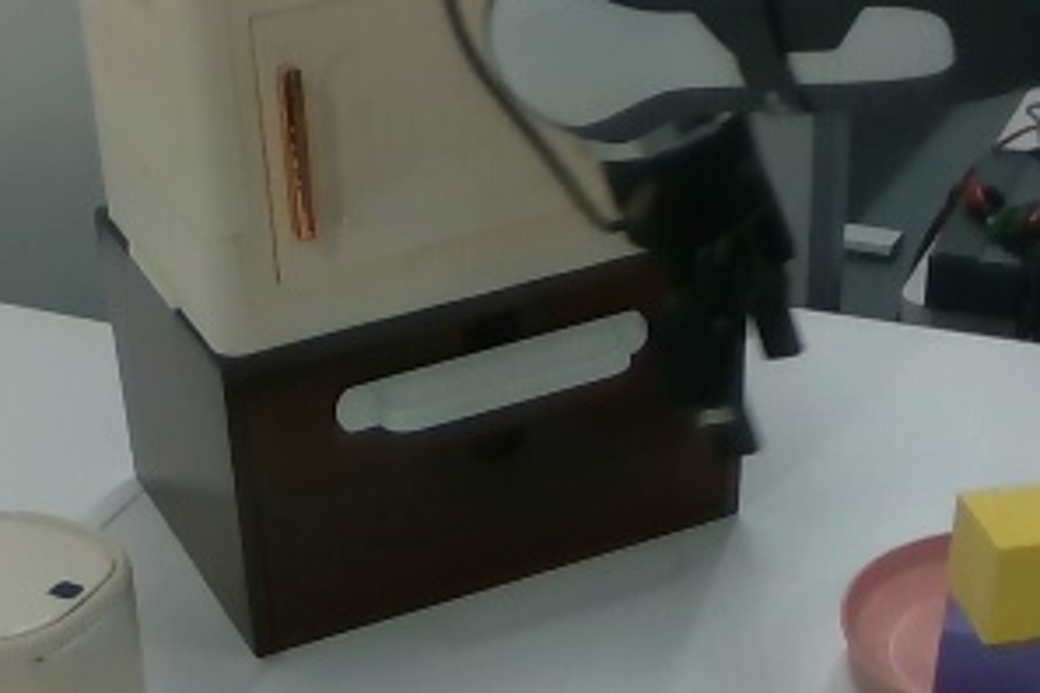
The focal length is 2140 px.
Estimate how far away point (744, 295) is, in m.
1.058
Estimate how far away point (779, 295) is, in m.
1.129
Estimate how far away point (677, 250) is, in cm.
104.0
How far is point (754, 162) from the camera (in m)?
1.033
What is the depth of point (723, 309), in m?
1.060
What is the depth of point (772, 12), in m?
0.791
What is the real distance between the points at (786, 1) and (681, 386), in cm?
28.8
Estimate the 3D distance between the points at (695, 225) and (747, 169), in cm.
3.6
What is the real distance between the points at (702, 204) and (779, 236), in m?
0.117
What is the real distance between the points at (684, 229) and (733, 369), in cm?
7.4
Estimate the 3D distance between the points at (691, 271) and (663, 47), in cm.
22.7
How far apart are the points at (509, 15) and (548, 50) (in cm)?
2.3
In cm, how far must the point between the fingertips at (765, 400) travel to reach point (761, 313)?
5.2
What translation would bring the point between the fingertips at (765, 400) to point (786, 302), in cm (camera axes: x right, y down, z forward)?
1.3, -5.2, 1.1
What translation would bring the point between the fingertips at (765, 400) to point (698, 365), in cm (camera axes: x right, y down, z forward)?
-4.4, -1.4, -5.4
